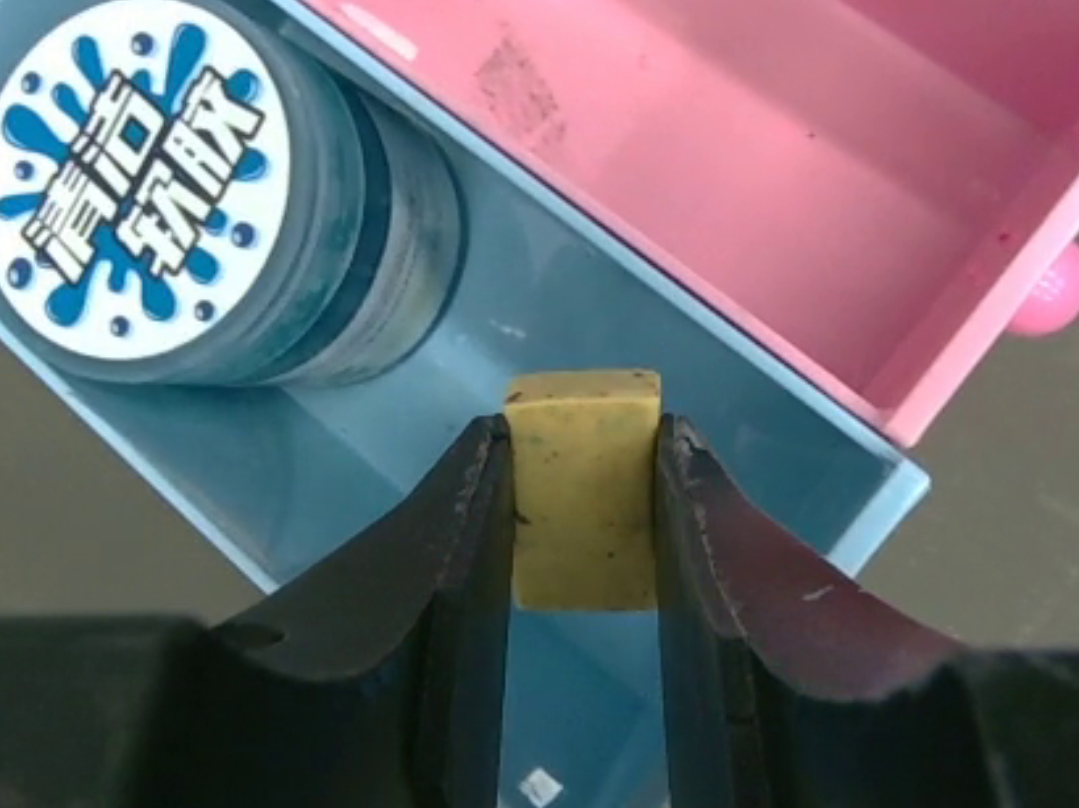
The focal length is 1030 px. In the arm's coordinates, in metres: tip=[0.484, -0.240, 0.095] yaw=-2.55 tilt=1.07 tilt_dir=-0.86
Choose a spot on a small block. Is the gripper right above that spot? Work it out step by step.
Small block: pixel (582, 427)
Spot straight below the gripper: (583, 444)
Error right in the picture ≈ 0.003 m
Error up in the picture ≈ 0.001 m
Picture right, in the arm's axes = (cos(yaw), sin(yaw)) = (cos(-2.55), sin(-2.55)) = (-0.830, -0.558)
Picture up, in the arm's axes = (-sin(yaw), cos(yaw)) = (0.558, -0.830)
Move = error right × picture right + error up × picture up = 0.003 × (-0.830, -0.558) + 0.001 × (0.558, -0.830) = (-0.002, -0.003) m
New position = tip + move = (0.484, -0.240) + (-0.002, -0.003) = (0.482, -0.243) m
Length of the move = √((-0.002)² + (-0.003)²) = 0.004 m
Lined up (within 0.02 m)? 0.004 < 0.02, so yes
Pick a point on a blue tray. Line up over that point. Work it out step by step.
Blue tray: pixel (280, 475)
Spot straight below the gripper: (583, 444)
Error right in the picture ≈ -0.063 m
Error up in the picture ≈ -0.004 m
Picture right, in the arm's axes = (cos(yaw), sin(yaw)) = (cos(-2.55), sin(-2.55)) = (-0.830, -0.558)
Picture up, in the arm's axes = (-sin(yaw), cos(yaw)) = (0.558, -0.830)
Move = error right × picture right + error up × picture up = -0.063 × (-0.830, -0.558) + (-0.004) × (0.558, -0.830) = (0.050, 0.038) m
New position = tip + move = (0.484, -0.240) + (0.050, 0.038) = (0.534, -0.202) m
Length of the move = √(0.050² + 0.038²) = 0.063 m
Lined up before moving (within 0.02 m)? 0.063 ≥ 0.02, so no
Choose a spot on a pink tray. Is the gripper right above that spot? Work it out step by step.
Pink tray: pixel (801, 46)
Spot straight below the gripper: (583, 444)
Error right in the picture ≈ 0.033 m
Error up in the picture ≈ 0.085 m
Picture right, in the arm's axes = (cos(yaw), sin(yaw)) = (cos(-2.55), sin(-2.55)) = (-0.830, -0.558)
Picture up, in the arm's axes = (-sin(yaw), cos(yaw)) = (0.558, -0.830)
Move = error right × picture right + error up × picture up = 0.033 × (-0.830, -0.558) + 0.085 × (0.558, -0.830) = (0.020, -0.089) m
New position = tip + move = (0.484, -0.240) + (0.020, -0.089) = (0.504, -0.329) m
Length of the move = √(0.020² + (-0.089)²) = 0.091 m
Lined up (within 0.02 m)? 0.091 ≥ 0.02, so no
